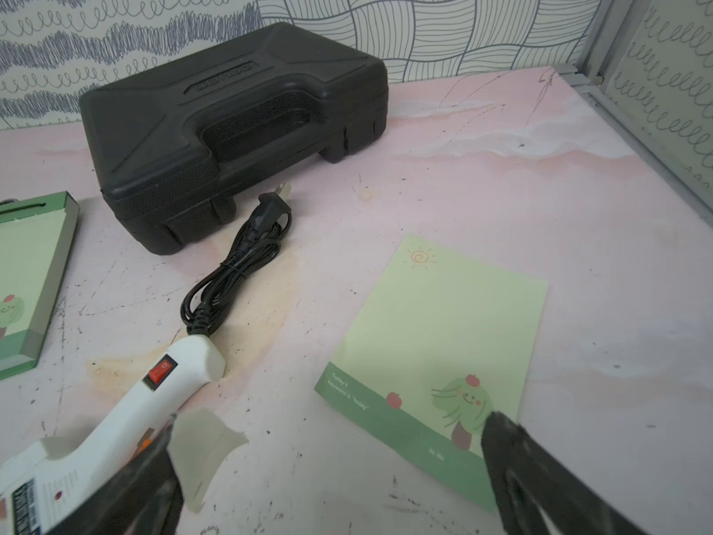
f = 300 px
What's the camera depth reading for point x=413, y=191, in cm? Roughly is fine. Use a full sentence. The distance from the camera to point x=413, y=191 comes out to 25 cm.
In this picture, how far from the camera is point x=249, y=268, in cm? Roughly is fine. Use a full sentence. The scene depth at point x=249, y=268 is 20 cm.
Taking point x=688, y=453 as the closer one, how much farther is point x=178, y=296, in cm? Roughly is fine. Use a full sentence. Point x=178, y=296 is more remote from the camera than point x=688, y=453 by 6 cm.
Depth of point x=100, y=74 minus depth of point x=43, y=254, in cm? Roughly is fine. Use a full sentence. The depth of point x=100, y=74 minus the depth of point x=43, y=254 comes out to 15 cm.
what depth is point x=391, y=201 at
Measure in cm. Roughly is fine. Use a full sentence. The image puts point x=391, y=201 at a depth of 24 cm.
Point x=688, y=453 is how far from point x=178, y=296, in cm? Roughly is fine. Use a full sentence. The Euclidean distance from point x=178, y=296 to point x=688, y=453 measures 28 cm.
